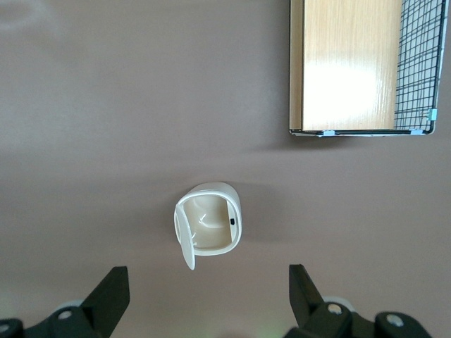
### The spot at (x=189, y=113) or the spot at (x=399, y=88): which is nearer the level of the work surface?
the spot at (x=189, y=113)

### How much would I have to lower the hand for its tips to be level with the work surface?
19.7 in

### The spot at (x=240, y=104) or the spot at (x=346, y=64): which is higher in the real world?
the spot at (x=346, y=64)

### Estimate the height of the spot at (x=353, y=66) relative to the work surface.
6.1 in

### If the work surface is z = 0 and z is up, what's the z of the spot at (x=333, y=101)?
6.1 in

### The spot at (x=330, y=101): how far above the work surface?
6.1 in

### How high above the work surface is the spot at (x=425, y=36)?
8.6 in

